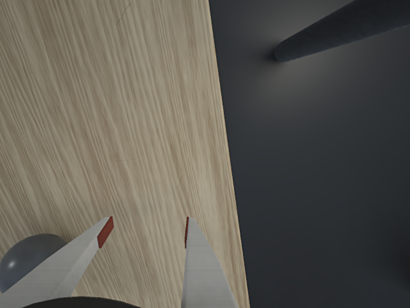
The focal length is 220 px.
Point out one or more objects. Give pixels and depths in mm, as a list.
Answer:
- ball (27, 257): 182 mm

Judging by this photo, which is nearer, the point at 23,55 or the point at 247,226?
the point at 23,55

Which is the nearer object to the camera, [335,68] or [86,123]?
[86,123]

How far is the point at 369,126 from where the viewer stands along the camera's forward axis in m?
1.080

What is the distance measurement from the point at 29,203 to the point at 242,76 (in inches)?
37.41

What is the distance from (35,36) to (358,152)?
1.331 metres

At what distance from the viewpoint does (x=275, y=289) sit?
138.2 centimetres

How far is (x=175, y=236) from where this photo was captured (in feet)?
0.754

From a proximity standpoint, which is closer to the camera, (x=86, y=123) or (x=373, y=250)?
(x=86, y=123)

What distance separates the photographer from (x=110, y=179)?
210 mm

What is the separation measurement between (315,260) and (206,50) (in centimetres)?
151.9

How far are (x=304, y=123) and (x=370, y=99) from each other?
325 mm

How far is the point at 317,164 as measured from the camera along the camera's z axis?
3.724 feet

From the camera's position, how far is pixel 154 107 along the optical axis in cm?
19.0

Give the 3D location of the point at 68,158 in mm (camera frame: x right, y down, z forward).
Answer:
(-127, 4, 202)

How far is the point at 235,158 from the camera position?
111.7 cm

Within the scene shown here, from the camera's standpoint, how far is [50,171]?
8.11 inches

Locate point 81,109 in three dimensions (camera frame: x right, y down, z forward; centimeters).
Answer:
(-10.9, -3.9, 19.0)
